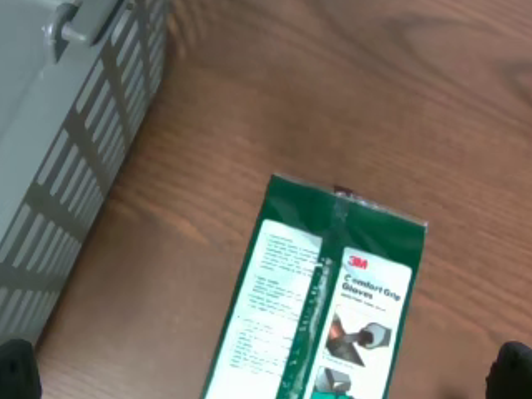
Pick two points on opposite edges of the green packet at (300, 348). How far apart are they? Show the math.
True size: about 13.4 cm
Edges: (225, 324), (389, 377)
Apparent size = sqrt((389 - 225)^2 + (377 - 324)^2) = 172 px
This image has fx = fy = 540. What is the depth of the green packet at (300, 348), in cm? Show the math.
Distance from the camera = focal length * true size / apparent size = 540 * 13.4 / 172 = 42.1 cm
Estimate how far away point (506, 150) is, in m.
0.49
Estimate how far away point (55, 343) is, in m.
0.41
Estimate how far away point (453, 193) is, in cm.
47.1
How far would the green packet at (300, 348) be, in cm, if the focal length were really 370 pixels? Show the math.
Distance from the camera = focal length * true size / apparent size = 370 * 13.4 / 172 = 28.8 cm
